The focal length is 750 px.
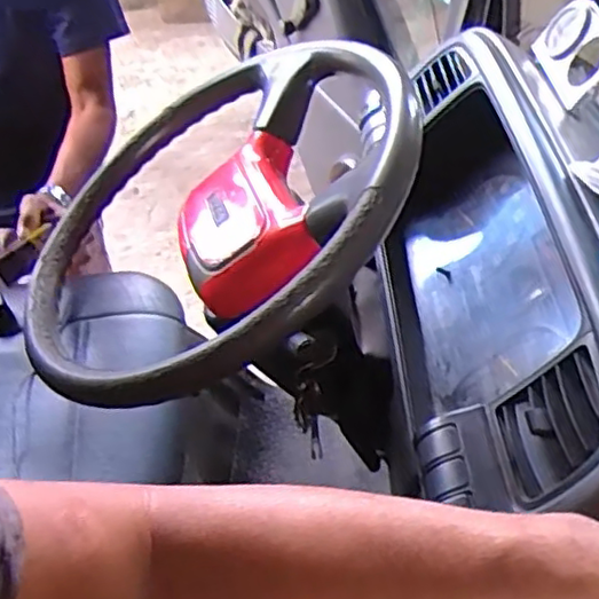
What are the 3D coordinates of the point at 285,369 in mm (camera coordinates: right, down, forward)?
(-13, 65, 697)

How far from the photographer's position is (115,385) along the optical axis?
54.7 centimetres

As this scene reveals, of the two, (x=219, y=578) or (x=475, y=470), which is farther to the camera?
(x=475, y=470)

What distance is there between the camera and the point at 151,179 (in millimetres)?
2590

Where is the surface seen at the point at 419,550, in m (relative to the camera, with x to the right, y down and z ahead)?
(0.062, 0.129, 0.387)

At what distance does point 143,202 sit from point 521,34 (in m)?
1.891

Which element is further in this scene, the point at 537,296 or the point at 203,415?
the point at 203,415

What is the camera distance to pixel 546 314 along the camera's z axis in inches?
26.22

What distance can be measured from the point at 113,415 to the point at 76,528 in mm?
548

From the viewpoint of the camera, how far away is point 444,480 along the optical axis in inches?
21.01

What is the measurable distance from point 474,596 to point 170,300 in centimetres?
68.4

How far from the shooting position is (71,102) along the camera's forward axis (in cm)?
115.0

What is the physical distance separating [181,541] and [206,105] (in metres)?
0.511

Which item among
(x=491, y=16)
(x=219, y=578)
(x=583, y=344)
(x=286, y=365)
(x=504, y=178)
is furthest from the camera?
(x=491, y=16)

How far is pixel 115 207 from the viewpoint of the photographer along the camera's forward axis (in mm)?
2608

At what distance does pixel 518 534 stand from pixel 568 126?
0.445m

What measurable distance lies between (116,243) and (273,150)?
1.873 m

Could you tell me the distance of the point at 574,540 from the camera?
0.388 metres

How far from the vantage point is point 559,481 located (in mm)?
483

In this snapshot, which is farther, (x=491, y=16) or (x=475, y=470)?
(x=491, y=16)

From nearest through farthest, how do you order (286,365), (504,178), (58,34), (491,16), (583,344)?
(583,344)
(286,365)
(504,178)
(491,16)
(58,34)

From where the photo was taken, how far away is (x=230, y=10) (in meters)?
1.557

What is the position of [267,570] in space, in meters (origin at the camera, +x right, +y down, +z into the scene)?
(-0.016, 0.139, 0.385)
